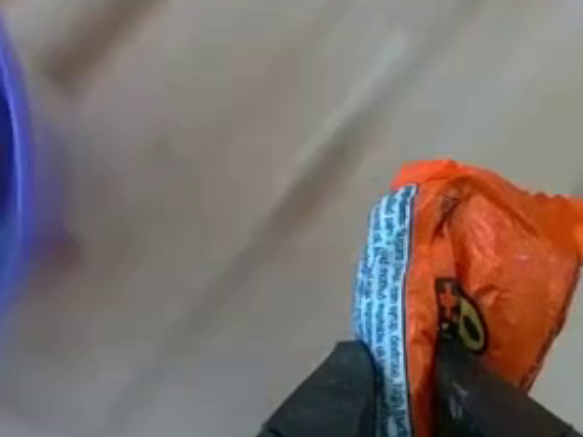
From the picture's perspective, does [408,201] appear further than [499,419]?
Yes

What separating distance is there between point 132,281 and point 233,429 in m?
0.07

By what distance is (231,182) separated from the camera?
11.32 inches

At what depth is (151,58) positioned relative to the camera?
285 mm

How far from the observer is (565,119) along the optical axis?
0.986ft

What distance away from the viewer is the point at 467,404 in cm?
7.9

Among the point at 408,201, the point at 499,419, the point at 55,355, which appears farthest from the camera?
the point at 55,355

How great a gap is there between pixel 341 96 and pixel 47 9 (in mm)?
121

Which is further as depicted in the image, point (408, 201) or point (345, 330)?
point (345, 330)

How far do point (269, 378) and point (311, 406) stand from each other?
0.22 m

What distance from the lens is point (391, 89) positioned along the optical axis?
0.29 m

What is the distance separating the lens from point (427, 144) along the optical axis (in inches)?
11.61

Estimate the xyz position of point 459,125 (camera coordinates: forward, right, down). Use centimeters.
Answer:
(29.6, 7.3, -4.0)

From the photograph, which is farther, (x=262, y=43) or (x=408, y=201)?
(x=262, y=43)

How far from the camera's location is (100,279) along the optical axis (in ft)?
0.93

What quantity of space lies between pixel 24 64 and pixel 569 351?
26.2 cm

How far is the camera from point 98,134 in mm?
283

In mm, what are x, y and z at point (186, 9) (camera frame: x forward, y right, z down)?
(286, -42, -84)

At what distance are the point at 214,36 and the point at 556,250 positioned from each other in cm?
21.7

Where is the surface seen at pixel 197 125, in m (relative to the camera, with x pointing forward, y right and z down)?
(0.286, -0.038, -0.038)

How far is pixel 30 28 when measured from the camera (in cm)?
28.1

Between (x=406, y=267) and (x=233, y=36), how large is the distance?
0.21 meters

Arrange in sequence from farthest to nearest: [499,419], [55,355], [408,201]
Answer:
[55,355]
[408,201]
[499,419]
